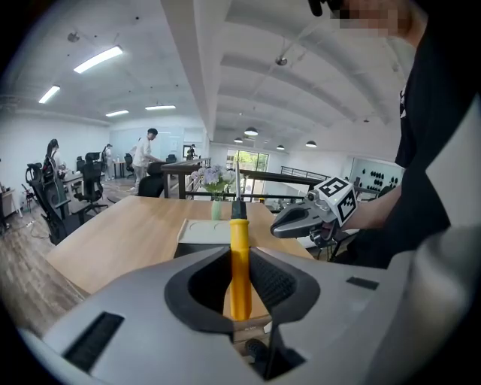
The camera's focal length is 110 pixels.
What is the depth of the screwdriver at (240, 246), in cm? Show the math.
Actual span: about 1.9 cm
Opposite edges: (230, 246), (249, 246)
Span in the image = 249 - 230 = 19 px
Depth = focal length * actual span / span in the image = 110 * 1.9 / 19 = 11.0 cm
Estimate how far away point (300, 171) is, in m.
5.87
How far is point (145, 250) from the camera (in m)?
0.34
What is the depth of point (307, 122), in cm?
423.3
